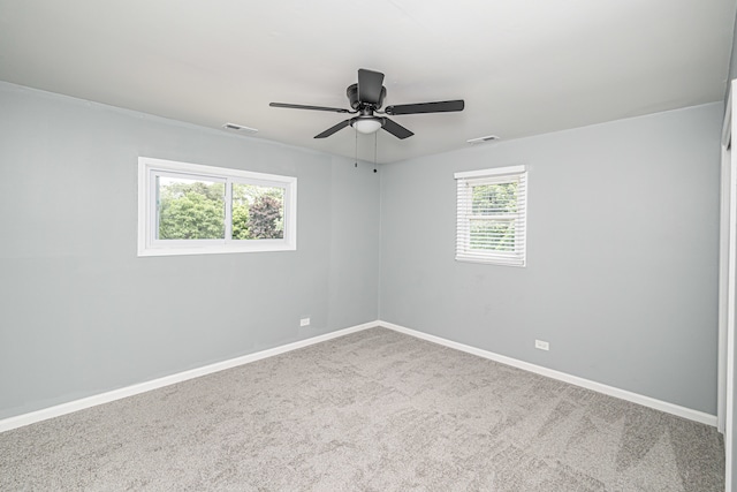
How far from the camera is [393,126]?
2.33m

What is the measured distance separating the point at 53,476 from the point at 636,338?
4284mm

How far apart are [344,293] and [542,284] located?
247 centimetres

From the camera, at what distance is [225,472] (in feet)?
6.64

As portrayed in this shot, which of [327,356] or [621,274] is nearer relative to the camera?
[621,274]

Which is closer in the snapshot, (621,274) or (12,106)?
(12,106)

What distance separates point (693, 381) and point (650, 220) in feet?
4.27

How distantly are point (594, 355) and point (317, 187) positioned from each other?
348 cm

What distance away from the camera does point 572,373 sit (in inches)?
129

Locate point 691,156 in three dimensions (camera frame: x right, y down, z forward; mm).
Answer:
(2531, -704, 2658)

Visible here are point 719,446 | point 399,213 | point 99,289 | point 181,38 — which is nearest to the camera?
point 181,38

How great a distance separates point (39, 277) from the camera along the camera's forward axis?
2.55 m

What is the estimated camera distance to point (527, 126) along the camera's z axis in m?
3.18

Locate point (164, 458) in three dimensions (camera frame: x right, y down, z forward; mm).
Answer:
(-1297, 1344, 2152)

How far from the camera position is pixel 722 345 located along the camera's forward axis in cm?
241

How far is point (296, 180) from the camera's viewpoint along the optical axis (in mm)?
4117

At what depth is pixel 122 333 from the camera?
2920 mm

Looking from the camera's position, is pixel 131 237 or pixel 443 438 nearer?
pixel 443 438

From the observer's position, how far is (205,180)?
11.4 ft

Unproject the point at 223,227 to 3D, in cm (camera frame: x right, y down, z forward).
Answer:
(-155, -20, 364)

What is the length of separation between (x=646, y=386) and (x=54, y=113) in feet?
17.1

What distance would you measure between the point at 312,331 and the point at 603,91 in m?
3.77

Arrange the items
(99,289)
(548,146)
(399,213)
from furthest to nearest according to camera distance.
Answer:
(399,213) → (548,146) → (99,289)
